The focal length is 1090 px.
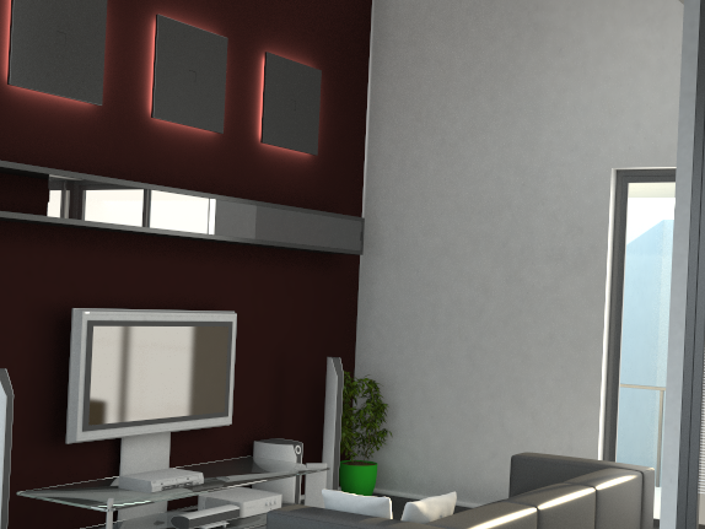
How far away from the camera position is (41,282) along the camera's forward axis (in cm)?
663

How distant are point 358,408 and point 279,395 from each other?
1.02m

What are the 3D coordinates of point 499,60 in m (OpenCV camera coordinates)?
(1.17, -1.63, 8.68)

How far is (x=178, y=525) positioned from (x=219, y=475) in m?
0.53

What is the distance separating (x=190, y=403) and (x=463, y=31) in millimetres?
3761

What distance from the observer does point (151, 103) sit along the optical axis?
23.9 ft

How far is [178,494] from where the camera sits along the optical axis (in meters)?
6.52

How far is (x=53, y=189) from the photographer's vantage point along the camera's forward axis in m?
6.32

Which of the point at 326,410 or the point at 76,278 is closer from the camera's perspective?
the point at 76,278

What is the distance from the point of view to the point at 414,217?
29.7 feet

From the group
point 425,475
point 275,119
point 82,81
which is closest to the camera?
point 82,81

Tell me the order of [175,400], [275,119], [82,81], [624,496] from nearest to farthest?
[624,496] < [82,81] < [175,400] < [275,119]

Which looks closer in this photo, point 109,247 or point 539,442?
point 109,247

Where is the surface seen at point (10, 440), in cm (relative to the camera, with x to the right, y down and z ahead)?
(-182, 94, 600)

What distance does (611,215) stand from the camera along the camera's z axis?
26.6ft

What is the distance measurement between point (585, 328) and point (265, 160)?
8.95 feet

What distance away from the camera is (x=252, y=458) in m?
8.00

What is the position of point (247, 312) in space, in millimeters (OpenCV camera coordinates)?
(-772, 357, 8167)

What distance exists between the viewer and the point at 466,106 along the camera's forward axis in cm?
884

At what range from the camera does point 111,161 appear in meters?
7.06

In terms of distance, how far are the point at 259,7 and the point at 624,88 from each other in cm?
278

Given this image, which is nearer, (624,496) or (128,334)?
(624,496)

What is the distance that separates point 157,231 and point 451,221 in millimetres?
2766
